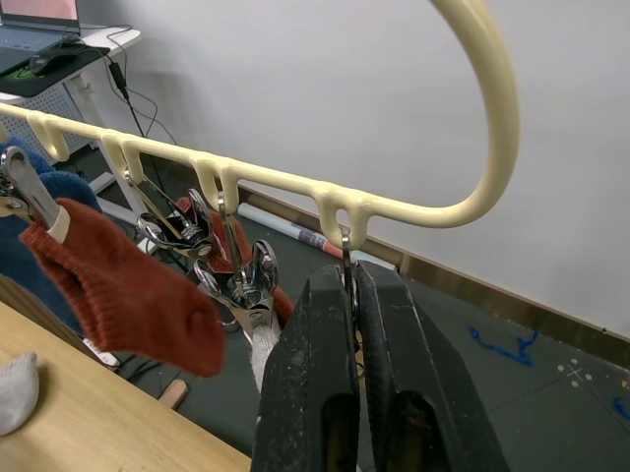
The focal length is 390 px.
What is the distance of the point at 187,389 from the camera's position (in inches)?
37.47

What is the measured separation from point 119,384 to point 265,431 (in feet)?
1.10

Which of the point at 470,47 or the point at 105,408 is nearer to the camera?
the point at 470,47

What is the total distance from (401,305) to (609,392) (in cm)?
119.4

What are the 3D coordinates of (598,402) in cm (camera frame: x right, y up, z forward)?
(69.8, -41.7, 93.0)

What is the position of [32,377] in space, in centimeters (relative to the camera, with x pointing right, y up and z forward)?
(-24.7, -12.6, 33.2)

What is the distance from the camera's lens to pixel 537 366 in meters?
1.01

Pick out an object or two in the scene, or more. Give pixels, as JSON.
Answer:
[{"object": "end clip", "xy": [346, 258]}]

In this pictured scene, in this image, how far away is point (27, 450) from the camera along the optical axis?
29.7cm

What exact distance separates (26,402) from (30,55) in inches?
38.91

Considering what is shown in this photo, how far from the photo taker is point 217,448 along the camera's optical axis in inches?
11.55

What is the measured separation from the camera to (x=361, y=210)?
0.11m

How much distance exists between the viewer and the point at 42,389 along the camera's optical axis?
33.0 cm

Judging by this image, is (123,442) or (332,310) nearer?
(332,310)

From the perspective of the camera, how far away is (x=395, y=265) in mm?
1226

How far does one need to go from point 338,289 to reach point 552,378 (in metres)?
1.15

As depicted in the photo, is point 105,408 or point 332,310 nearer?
point 332,310

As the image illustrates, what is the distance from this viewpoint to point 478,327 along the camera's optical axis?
109.7 cm
